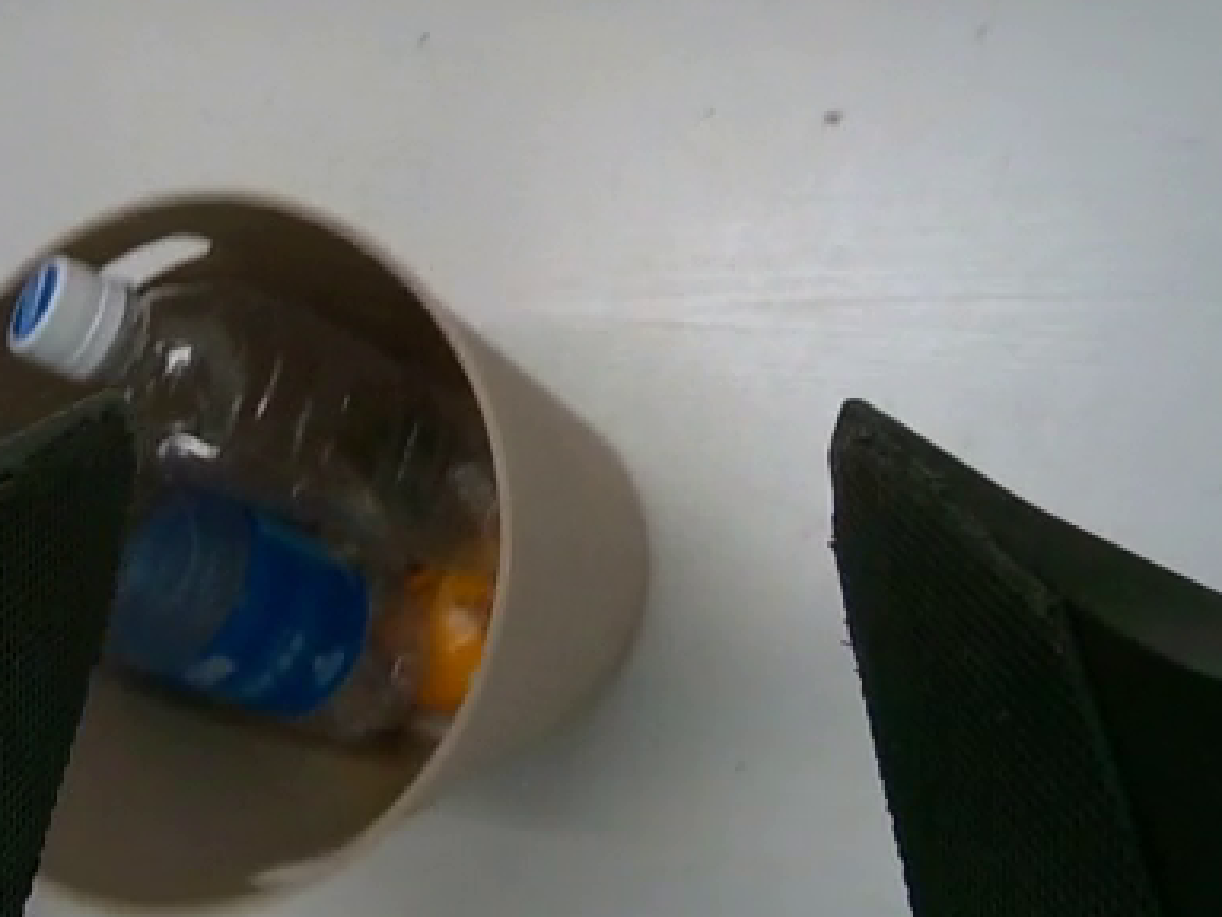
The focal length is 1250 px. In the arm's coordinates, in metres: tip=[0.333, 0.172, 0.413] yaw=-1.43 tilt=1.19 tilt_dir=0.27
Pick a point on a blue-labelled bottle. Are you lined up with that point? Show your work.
Blue-labelled bottle: pixel (237, 612)
Spot straight below the gripper: (813, 583)
Offset right in the image ≈ -0.166 m
Offset up in the image ≈ -0.016 m
Image right, in the arm's axes = (cos(yaw), sin(yaw)) = (cos(-1.43), sin(-1.43)) = (0.140, -0.990)
Image up, in the arm's axes = (-sin(yaw), cos(yaw)) = (0.990, 0.140)
Move = offset right · image right + offset up · image up = -0.166 · (0.140, -0.990) + (-0.016) · (0.990, 0.140) = (-0.039, 0.162) m
Target = tip + move = (0.333, 0.172) + (-0.039, 0.162) = (0.294, 0.334) m
Length of the move = √((-0.039)² + 0.162²) = 0.167 m
Lined up (within 0.02 m)? 0.167 ≥ 0.02, so no
